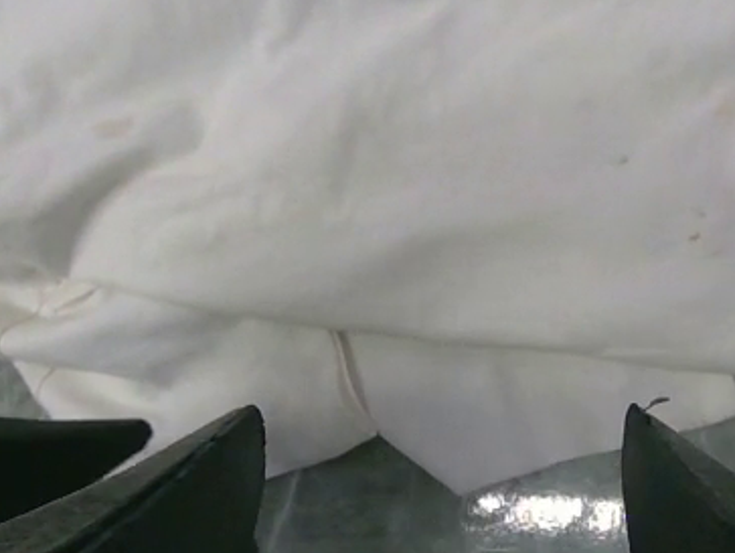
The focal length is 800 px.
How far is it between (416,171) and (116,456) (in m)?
0.151

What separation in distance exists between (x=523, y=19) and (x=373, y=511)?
7.71 inches

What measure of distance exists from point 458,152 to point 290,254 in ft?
0.240

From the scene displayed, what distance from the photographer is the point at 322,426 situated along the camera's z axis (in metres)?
0.331

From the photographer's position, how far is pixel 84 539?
0.088 m

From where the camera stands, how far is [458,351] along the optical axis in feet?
0.992

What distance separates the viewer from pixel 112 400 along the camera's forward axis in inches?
15.21

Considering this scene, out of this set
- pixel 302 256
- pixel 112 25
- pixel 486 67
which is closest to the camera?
pixel 486 67

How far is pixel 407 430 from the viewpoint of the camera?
0.312m

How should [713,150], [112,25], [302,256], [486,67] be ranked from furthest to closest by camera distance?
[112,25]
[302,256]
[486,67]
[713,150]

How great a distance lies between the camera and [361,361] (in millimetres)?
324

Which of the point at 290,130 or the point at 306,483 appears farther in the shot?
the point at 306,483

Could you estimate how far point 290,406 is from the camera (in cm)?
34.0

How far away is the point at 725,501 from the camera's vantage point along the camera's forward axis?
0.301 feet

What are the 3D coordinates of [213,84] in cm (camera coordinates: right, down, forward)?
(-5.7, -7.2, 31.4)

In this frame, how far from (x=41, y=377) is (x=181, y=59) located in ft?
0.595

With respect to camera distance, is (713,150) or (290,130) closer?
(713,150)

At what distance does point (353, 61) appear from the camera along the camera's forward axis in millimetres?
292

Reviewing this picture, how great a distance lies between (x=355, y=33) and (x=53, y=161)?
13.2 cm

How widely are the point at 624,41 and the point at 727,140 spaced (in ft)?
0.150

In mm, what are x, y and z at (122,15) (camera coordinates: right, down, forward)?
(-90, -97, 318)

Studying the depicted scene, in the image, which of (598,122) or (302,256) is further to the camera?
(302,256)

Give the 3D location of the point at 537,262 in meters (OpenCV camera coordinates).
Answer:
(0.057, -0.005, 0.261)
